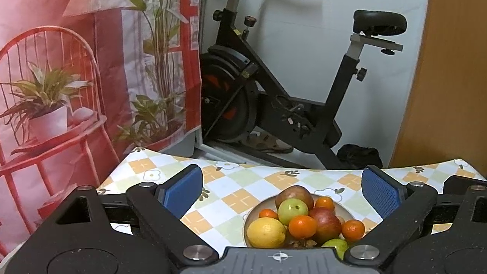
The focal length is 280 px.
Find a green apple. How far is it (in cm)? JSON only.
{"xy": [291, 207], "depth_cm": 40.4}
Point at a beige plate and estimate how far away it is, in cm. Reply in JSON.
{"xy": [268, 203], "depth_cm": 48.1}
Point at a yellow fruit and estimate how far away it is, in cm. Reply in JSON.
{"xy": [266, 232], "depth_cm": 38.4}
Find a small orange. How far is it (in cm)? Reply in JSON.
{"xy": [302, 227], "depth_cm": 36.3}
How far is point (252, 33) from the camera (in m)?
1.488
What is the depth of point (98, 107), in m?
0.794
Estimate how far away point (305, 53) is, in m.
1.406
